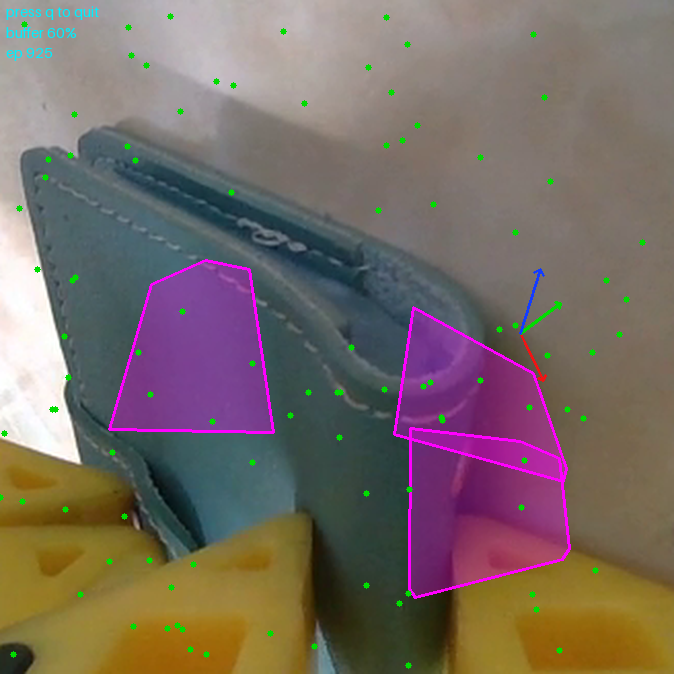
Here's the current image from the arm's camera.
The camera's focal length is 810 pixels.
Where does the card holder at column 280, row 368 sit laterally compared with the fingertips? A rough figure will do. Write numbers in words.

One centimetre to the left.

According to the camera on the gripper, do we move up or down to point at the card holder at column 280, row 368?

Up.

